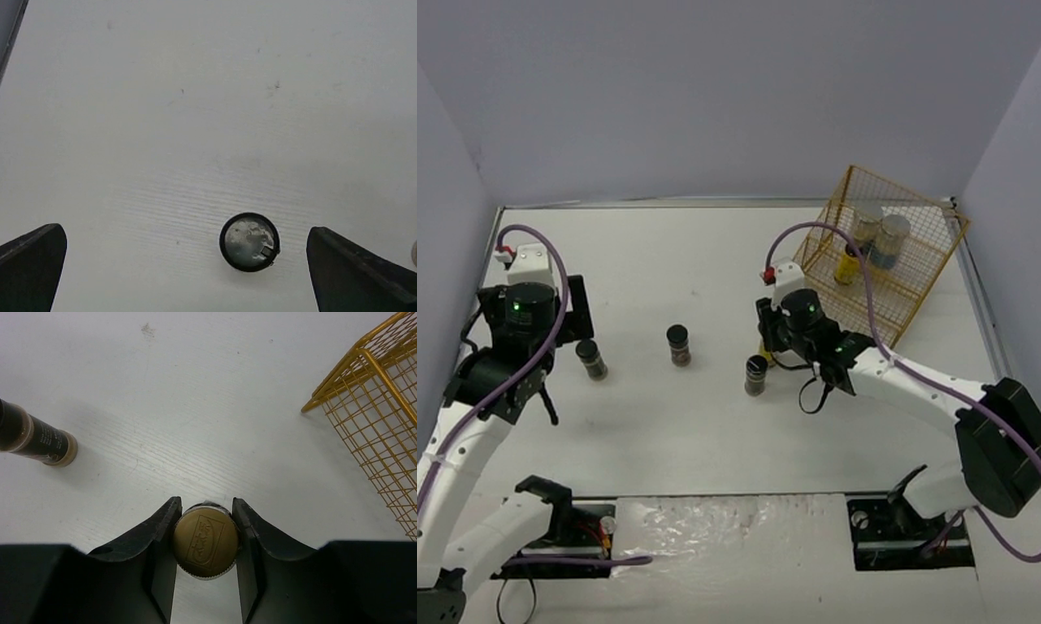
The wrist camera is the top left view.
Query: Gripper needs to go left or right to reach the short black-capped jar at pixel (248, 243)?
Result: right
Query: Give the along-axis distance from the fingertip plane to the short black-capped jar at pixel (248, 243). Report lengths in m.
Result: 0.064
